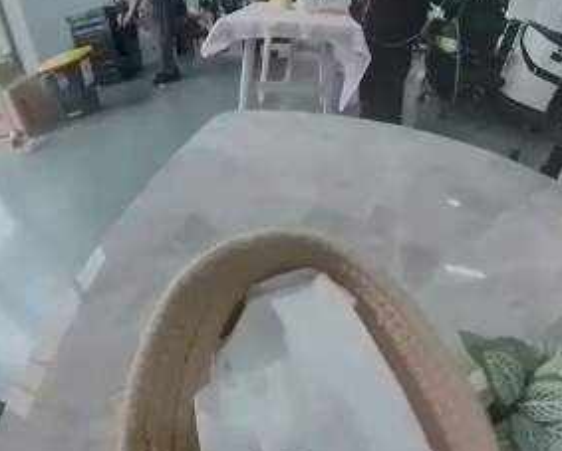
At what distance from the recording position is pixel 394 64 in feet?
4.454

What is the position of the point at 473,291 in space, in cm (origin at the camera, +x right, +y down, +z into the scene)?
(16.7, 4.9, 22.9)

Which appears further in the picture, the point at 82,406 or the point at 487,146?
the point at 487,146

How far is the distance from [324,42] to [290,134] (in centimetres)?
116.6

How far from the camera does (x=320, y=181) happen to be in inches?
12.69

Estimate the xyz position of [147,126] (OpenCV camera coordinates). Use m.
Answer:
(-0.978, -0.777, 2.195)

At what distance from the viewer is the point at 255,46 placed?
1.311 m

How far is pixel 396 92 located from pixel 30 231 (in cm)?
199.7

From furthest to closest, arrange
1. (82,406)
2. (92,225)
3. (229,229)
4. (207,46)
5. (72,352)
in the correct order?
(92,225), (207,46), (229,229), (72,352), (82,406)

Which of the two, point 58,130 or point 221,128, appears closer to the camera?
point 221,128

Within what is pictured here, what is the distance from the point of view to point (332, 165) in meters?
0.347

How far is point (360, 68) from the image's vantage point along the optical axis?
4.308ft

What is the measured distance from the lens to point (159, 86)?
2838 millimetres

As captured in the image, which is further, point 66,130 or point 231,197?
point 66,130

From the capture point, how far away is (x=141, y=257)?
0.238m

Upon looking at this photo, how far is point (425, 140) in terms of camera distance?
420mm

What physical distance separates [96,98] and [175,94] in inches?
27.43

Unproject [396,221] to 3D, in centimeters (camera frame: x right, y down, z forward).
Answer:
(11.1, -0.7, 28.4)

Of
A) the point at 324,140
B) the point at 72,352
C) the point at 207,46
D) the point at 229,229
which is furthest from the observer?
the point at 207,46

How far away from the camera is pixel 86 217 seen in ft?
4.757

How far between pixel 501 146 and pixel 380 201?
2.821 metres

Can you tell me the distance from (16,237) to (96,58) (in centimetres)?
226.3

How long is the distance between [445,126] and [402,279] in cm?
275.1
